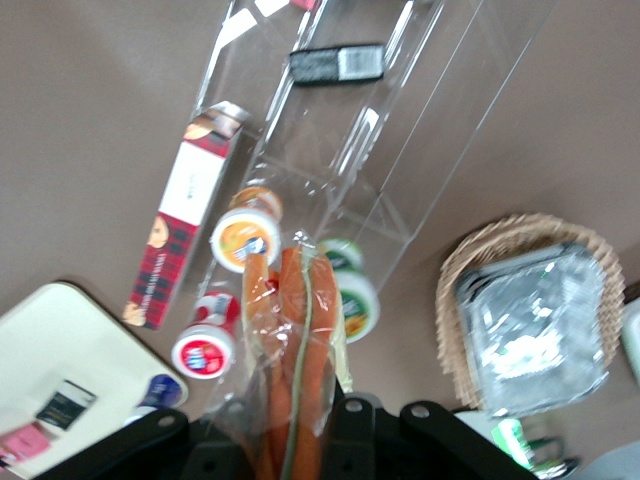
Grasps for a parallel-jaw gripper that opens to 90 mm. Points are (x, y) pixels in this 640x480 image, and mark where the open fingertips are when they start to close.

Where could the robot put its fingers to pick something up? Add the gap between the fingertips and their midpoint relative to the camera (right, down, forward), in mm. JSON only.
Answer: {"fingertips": [[333, 32], [334, 98]], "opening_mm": 51, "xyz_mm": [8, -145, 319]}

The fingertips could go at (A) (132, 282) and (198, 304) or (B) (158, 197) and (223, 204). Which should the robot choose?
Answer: B

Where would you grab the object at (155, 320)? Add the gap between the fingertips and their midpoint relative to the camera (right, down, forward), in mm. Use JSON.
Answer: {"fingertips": [[152, 216], [210, 238]], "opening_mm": 63, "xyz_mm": [-151, -14, 409]}

